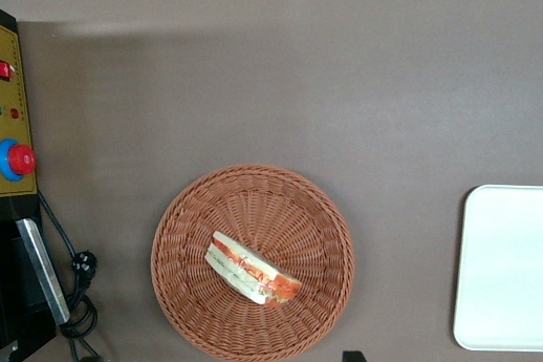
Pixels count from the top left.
camera depth of the round reddish-brown basket: 615 millimeters.
grip width for the sandwich: 55 millimeters.
the sandwich camera depth: 547 millimeters.
the cream tray vs the black control box farther: The cream tray.
